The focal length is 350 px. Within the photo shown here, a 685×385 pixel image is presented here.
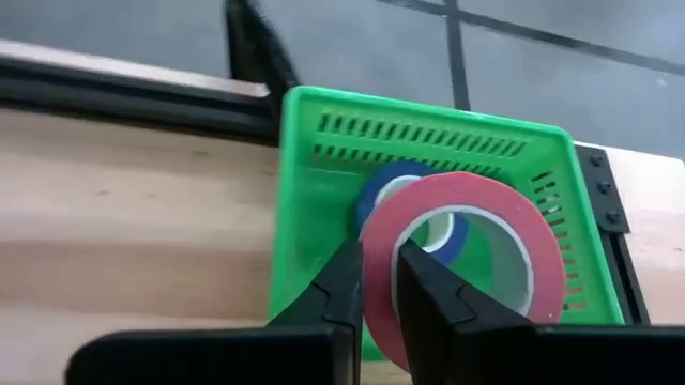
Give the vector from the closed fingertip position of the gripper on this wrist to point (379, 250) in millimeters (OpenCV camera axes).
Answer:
(-1, -1, -4)

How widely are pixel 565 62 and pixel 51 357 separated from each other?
82.08 inches

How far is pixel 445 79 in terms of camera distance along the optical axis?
1450mm

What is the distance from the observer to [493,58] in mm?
1578

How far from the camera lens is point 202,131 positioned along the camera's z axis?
0.20m

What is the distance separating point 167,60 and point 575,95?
1.71 metres

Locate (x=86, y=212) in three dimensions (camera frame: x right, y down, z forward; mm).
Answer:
(-133, 10, 174)

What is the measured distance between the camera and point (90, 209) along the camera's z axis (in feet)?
0.57

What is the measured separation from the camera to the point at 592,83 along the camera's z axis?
168.5 centimetres

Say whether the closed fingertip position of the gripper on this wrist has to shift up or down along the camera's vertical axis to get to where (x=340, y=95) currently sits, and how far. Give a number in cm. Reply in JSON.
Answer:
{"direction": "up", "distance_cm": 6.5}

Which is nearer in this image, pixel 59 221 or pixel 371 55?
pixel 59 221

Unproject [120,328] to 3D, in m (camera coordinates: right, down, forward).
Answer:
(-0.106, 0.063, 0.159)

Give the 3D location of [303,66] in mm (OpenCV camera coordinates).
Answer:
(-170, -469, 1291)

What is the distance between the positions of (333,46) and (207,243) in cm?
132.7

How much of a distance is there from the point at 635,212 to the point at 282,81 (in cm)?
27.2

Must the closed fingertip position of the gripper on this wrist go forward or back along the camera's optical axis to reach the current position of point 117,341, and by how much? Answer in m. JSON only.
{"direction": "back", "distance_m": 0.074}

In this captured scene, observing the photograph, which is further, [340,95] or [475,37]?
[475,37]

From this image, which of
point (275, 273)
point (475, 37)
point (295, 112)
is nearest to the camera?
point (275, 273)

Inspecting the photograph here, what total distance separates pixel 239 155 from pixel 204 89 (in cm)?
4.1

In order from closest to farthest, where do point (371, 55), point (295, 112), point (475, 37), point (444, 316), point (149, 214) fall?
point (444, 316) → point (295, 112) → point (149, 214) → point (371, 55) → point (475, 37)

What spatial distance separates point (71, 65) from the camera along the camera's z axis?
181mm

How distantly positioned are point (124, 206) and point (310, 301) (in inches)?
6.20

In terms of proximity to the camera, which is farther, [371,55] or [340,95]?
[371,55]

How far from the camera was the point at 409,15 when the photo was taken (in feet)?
5.07

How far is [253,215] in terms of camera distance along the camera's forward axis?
0.20 m

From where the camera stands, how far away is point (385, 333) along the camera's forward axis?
0.10 m

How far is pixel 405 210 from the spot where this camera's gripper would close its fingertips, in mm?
15
